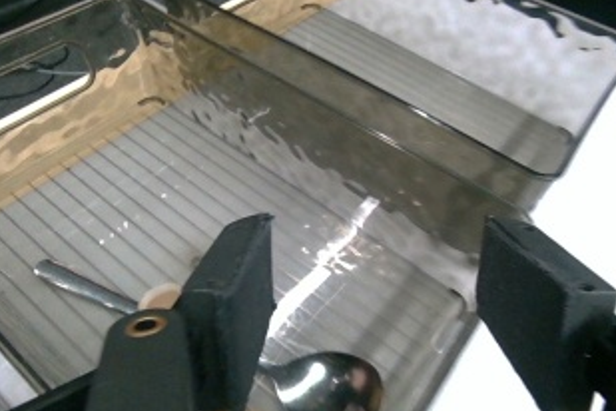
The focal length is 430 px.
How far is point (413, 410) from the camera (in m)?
0.198
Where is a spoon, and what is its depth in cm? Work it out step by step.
Pixel: (315, 386)
Endpoints: (283, 405), (382, 385)
Apparent span = √((382 − 283)² + (405 − 385)²) = 101 px
Actual span ≈ 4.6 cm
Depth = focal length × actual span / apparent span = 430 × 4.6 / 101 = 19.6 cm
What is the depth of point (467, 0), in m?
0.307
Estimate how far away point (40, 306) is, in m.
0.211
